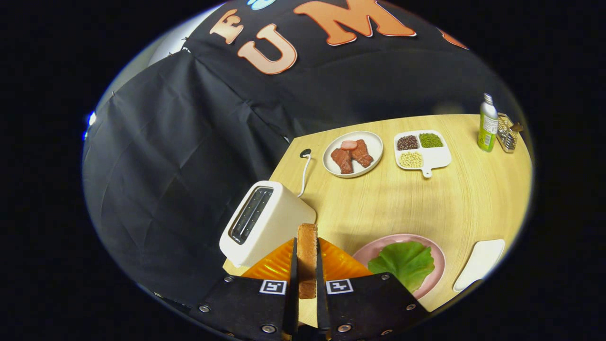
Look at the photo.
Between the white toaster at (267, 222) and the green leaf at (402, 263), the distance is 27.2 centimetres.
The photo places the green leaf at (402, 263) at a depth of 20.4 centimetres.
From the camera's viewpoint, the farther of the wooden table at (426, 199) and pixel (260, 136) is pixel (260, 136).
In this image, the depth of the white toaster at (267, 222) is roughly 27.0 centimetres.
